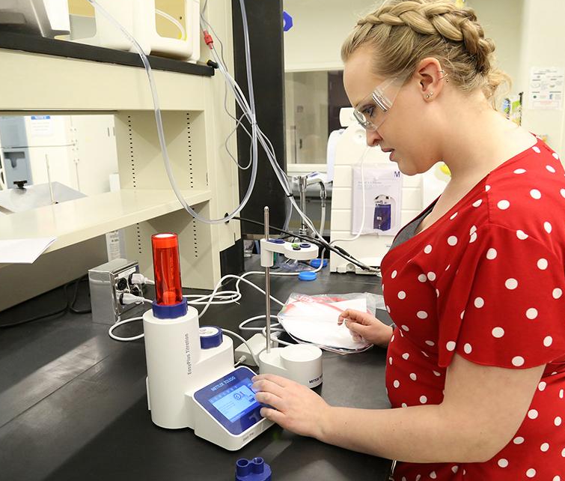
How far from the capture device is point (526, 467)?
0.79 m

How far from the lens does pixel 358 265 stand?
5.81 feet

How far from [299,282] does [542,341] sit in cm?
112

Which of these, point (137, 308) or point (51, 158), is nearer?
point (137, 308)

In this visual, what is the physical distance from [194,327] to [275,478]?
286mm

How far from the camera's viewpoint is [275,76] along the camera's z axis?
1.65 metres

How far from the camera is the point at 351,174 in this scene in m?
1.83

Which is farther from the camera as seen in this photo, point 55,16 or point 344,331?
point 344,331

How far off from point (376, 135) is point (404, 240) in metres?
0.21

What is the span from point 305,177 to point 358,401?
1204 mm

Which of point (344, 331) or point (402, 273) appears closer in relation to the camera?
point (402, 273)

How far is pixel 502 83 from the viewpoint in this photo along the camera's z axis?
2.95 feet

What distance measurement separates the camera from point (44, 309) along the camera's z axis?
1.48m

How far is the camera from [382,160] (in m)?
1.80

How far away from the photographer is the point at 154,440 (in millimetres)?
872

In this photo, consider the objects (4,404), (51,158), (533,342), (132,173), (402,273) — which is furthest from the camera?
(51,158)

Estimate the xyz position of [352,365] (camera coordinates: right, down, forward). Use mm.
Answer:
(159, 285, 1135)

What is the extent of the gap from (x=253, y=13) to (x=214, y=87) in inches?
11.7

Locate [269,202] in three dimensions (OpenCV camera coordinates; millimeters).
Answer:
(-46, -135, 1774)

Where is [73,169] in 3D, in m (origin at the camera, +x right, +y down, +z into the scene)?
(-1.83, -0.62, 4.35)

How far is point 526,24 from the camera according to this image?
3.80 meters

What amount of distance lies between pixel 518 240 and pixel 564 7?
3584 millimetres

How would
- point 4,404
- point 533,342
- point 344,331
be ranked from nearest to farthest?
point 533,342 → point 4,404 → point 344,331
